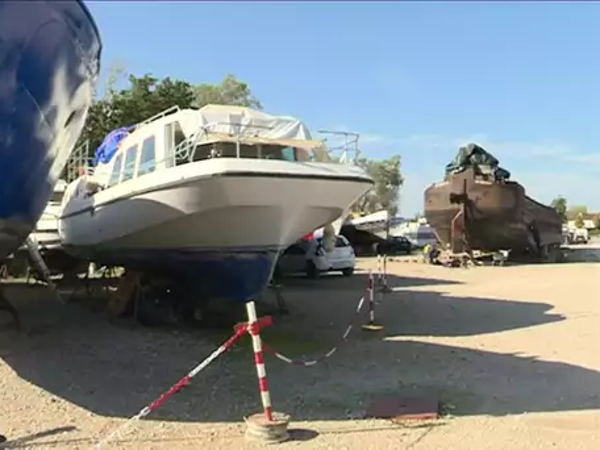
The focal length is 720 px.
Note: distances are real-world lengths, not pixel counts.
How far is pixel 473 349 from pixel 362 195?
9.03 feet

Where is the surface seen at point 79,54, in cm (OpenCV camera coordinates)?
(-231, -179, 760)

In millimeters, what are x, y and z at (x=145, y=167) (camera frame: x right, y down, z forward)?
(-2188, -810, 10246)

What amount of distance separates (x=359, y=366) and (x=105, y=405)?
3.03 metres

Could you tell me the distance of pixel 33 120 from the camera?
23.6ft

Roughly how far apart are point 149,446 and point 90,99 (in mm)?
5113

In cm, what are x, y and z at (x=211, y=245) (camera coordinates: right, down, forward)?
(-120, 27, 975)

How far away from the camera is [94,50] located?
26.8 feet

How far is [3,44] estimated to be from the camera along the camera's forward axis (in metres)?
6.26

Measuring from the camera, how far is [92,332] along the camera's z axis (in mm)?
10055

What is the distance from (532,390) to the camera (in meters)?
7.13

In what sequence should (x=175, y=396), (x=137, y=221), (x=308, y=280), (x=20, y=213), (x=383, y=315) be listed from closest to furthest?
(x=175, y=396) → (x=20, y=213) → (x=137, y=221) → (x=383, y=315) → (x=308, y=280)

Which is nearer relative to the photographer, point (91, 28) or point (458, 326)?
point (91, 28)

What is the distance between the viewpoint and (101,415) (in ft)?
19.9

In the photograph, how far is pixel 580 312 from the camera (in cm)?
1309

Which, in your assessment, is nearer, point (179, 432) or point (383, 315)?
point (179, 432)

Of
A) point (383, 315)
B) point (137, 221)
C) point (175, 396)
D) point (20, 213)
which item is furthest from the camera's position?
point (383, 315)

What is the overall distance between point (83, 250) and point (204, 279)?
144 inches

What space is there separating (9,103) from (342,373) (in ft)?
14.2

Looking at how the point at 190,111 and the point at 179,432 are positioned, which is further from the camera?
the point at 190,111

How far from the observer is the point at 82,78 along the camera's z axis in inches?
316

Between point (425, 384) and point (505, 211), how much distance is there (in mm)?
22943

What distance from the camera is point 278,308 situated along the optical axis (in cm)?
1325
